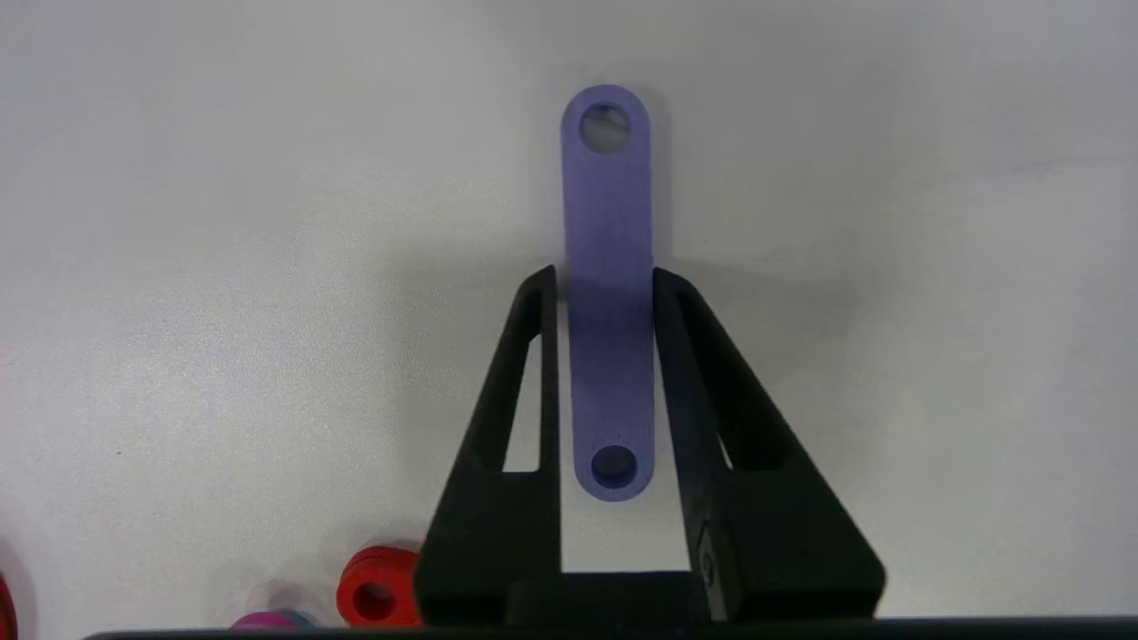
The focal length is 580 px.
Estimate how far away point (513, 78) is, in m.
0.120
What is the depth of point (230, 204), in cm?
12.6
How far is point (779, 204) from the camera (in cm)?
12.2
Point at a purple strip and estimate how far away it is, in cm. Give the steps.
Location: (606, 179)
Endpoints: (604, 85), (615, 500)
Span in the image = sqrt((615 - 604)^2 + (500 - 85)^2) = 415 px
Actual span ≈ 8.4 cm
Distance = focal length * actual span / span in the image = 580 * 8.4 / 415 = 11.7 cm
